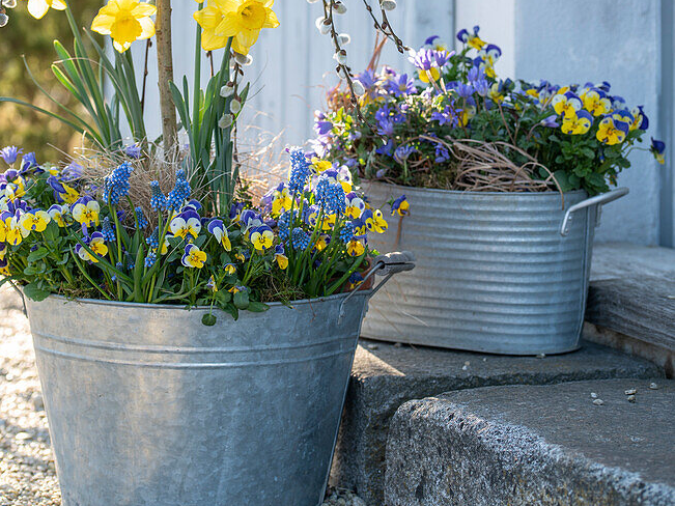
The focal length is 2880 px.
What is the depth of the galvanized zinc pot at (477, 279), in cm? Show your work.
Edge pixels: (362, 187), (626, 194)
Actual size ~ 33.7 cm
Size in the image = sqrt((626 - 362)**2 + (194 - 187)**2) = 264 px
Distance = focal length * actual size / size in the image = 2880 * 33.7 / 264 = 367.6 cm
